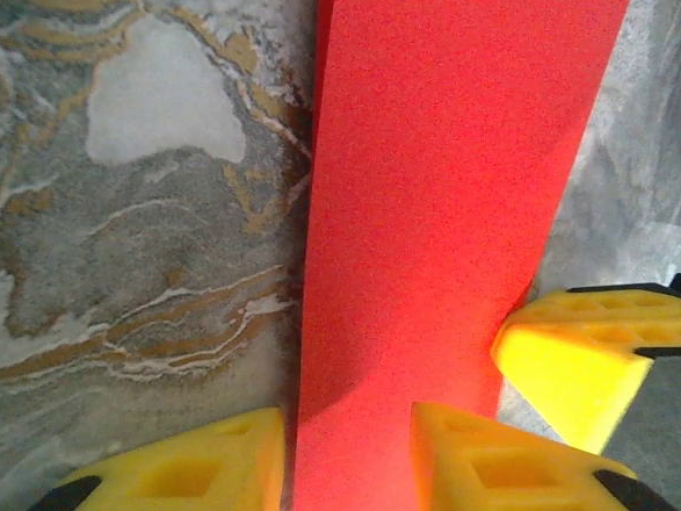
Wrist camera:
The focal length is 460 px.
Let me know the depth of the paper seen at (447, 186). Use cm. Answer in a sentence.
The paper seen at (447, 186) lies at roughly 10.0 cm from the camera.
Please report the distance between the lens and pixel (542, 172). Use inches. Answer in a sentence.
Pixel (542, 172) has a depth from the camera of 5.0 in.
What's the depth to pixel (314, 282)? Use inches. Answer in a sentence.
The distance from the camera to pixel (314, 282) is 3.3 in.
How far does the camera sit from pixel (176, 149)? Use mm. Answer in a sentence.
The estimated depth of pixel (176, 149) from the camera is 61 mm.
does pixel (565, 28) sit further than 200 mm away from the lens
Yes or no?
no
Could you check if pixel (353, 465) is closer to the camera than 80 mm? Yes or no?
no
